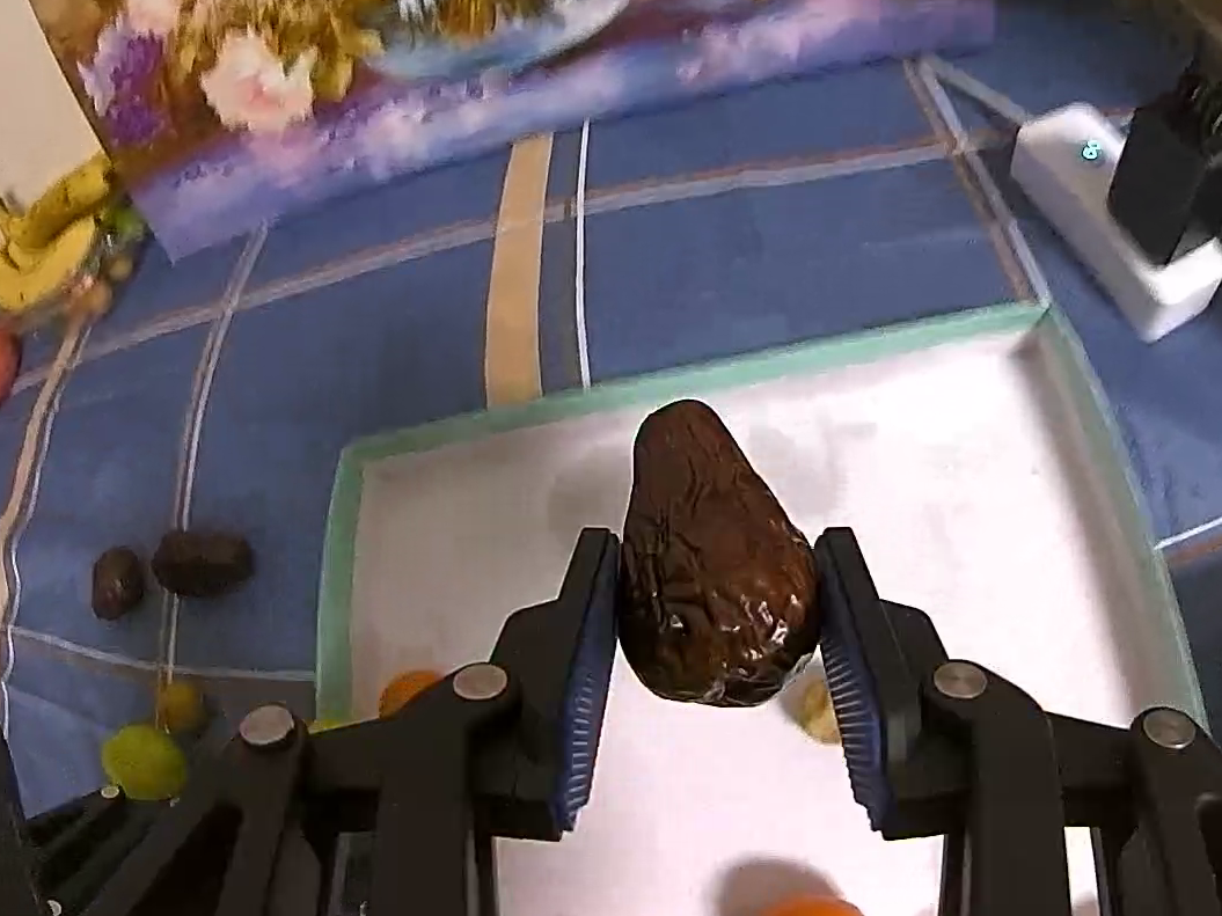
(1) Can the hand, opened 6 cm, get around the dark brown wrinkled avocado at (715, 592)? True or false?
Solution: true
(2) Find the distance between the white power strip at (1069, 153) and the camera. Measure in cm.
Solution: 28.6 cm
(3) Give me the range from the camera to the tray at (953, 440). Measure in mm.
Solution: 250 mm
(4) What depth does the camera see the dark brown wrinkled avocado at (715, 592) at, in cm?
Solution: 10.3 cm
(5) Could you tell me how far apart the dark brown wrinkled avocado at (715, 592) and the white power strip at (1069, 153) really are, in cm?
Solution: 27.8 cm
